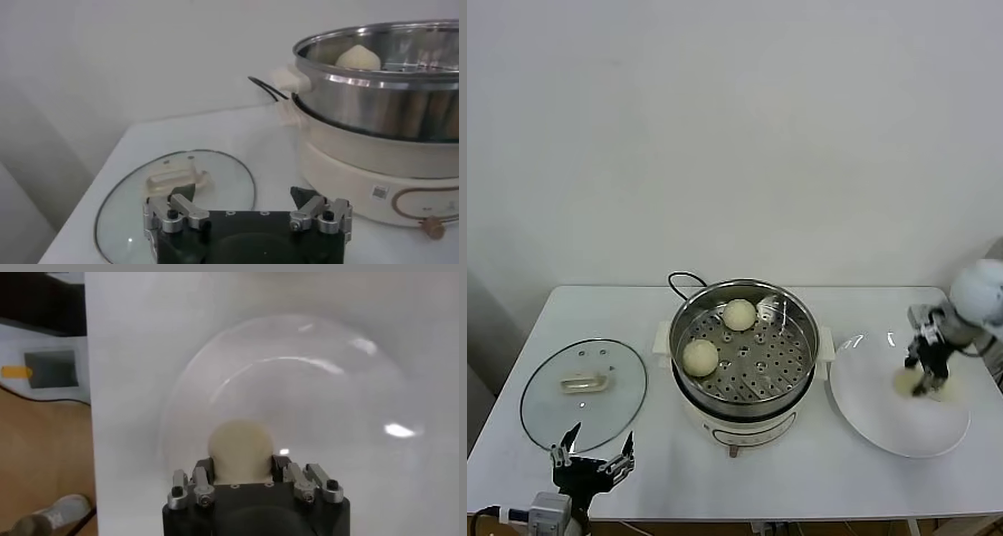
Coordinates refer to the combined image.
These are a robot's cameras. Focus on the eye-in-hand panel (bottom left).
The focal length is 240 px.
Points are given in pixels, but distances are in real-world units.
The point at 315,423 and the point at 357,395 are six centimetres apart.
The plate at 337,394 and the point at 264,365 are ten centimetres apart.
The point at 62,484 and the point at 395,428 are one hundred nineteen centimetres apart.
